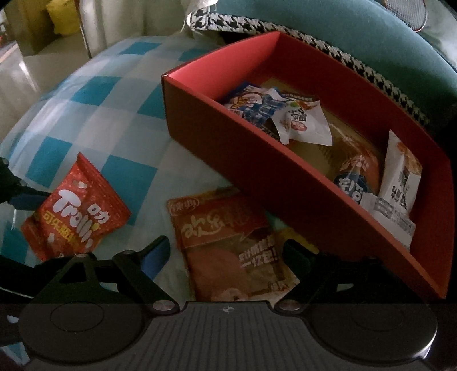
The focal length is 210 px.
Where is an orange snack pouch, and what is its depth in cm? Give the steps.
Position in the image: (228, 245)
Edges: (184, 261), (274, 234)
Apparent size = √((274 - 184)² + (261 - 234)²) = 94 px
Real size ≈ 6.8 cm
Distance from the camera = focal length · real size / apparent size = 210 · 6.8 / 94 = 15.2 cm
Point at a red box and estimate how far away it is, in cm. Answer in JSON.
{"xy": [257, 171], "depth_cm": 14.3}
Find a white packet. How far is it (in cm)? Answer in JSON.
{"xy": [403, 177], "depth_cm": 17.0}
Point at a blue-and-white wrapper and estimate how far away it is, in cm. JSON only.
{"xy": [257, 108], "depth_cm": 18.3}
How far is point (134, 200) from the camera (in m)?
0.167
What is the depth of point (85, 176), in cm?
14.9
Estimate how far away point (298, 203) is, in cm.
13.7
